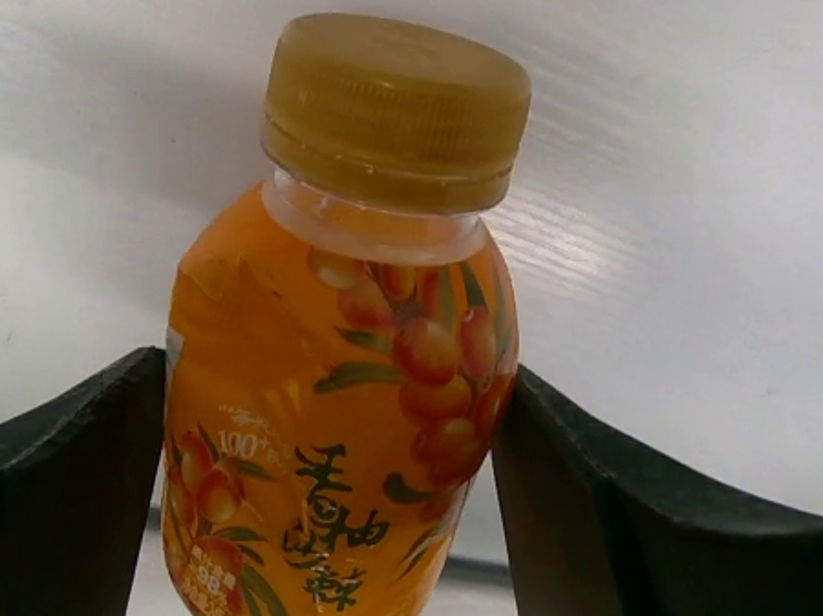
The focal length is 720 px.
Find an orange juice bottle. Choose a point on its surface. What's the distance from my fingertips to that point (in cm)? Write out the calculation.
Where the fingertips would meet: at (329, 368), depth ≈ 14.9 cm
Orange juice bottle: at (344, 328), depth ≈ 10.7 cm
Forward = object depth - fingertip depth = 10.7 - 14.9 = -4.2 cm
Right of the fingertips ≈ 0.4 cm
Down from the fingertips ≈ -1.1 cm
Straight-line distance = √(forward² + right² + down²) = √((-4.2)² + 0.4² + (-1.1)²) = 4.4 cm
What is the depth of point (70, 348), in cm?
20.0
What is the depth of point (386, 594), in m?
0.127
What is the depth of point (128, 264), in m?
0.187
